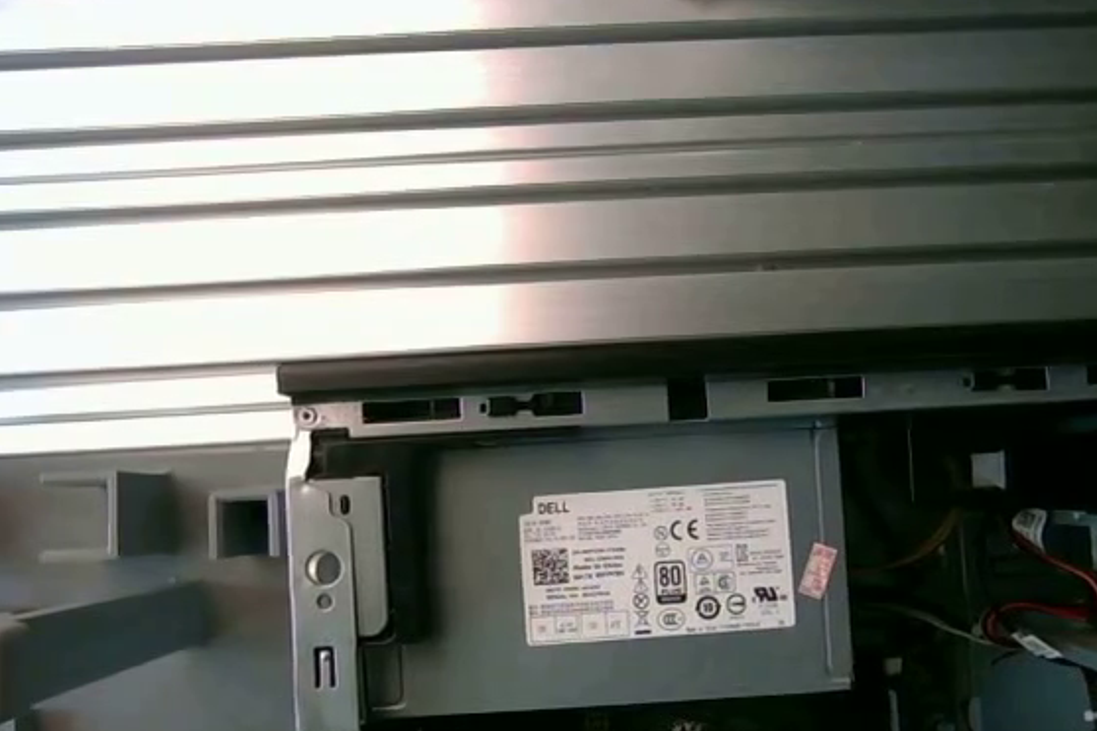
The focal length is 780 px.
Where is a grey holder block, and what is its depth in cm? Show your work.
Pixel: (142, 529)
Endpoints: (107, 471), (110, 558)
Span in pixels = √((110 − 107)² + (558 − 471)²) = 87 px
True span ≈ 3.7 cm
Depth = focal length × true span / span in pixels = 780 × 3.7 / 87 = 33.2 cm
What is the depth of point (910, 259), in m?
0.39
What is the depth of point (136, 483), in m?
0.35
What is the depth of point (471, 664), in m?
0.22
